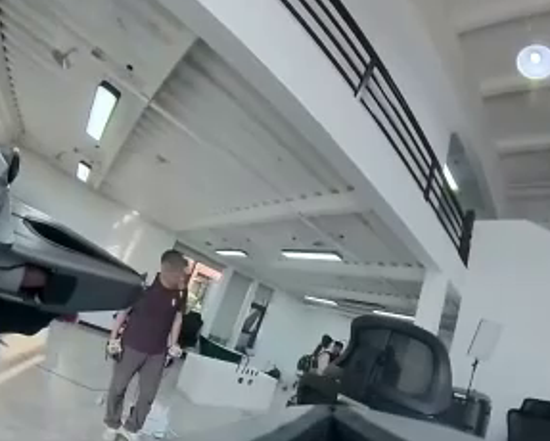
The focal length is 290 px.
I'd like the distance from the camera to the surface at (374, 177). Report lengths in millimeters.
approx. 1959 millimeters
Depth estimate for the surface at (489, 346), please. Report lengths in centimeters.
approx. 194.3 centimeters
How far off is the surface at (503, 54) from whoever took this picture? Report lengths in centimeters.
approx. 337.1 centimeters
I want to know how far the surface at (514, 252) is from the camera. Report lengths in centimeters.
approx. 300.1 centimeters
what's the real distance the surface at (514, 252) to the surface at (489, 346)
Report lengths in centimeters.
approx. 182.5 centimeters
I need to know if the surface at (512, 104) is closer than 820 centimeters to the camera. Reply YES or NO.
YES
